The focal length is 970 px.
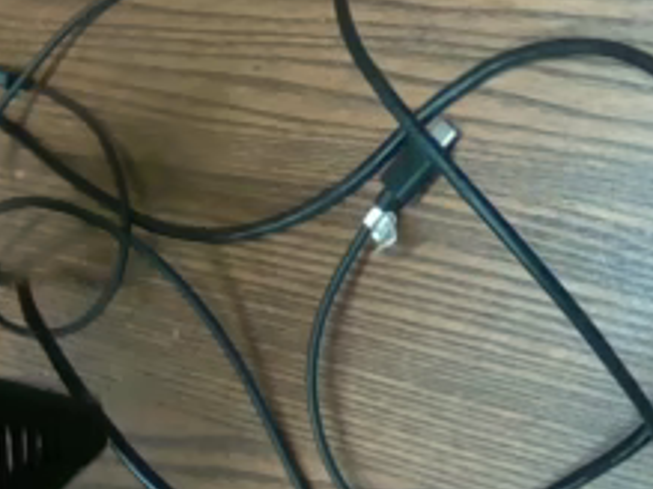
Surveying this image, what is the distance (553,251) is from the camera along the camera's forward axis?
28.3 centimetres

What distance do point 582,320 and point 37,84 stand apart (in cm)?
23.3

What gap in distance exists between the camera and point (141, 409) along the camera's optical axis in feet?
1.199

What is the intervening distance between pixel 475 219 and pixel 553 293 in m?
0.033

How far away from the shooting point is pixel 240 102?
13.26 inches

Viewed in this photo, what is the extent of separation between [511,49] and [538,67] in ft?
0.033

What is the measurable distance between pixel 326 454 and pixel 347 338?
40 mm

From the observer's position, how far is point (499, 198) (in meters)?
0.291

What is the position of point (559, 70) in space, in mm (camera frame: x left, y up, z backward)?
(-68, 51, -279)

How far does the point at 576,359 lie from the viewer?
0.280m

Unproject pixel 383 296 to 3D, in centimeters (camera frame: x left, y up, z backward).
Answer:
(-1.9, -1.7, -31.2)

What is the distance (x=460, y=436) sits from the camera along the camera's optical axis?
0.300 metres

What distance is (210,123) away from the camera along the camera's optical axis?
0.344 m

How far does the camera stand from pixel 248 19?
0.334 m

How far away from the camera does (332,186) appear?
1.050 feet

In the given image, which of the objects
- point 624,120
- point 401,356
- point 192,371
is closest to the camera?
point 624,120

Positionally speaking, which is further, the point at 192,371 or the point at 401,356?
the point at 192,371

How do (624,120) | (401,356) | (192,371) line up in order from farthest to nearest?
(192,371) → (401,356) → (624,120)

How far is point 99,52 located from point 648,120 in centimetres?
20.6

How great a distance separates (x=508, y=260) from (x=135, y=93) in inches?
6.13

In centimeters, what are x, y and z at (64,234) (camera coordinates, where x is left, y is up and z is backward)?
(10.2, 0.4, -38.2)

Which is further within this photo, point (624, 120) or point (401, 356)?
point (401, 356)
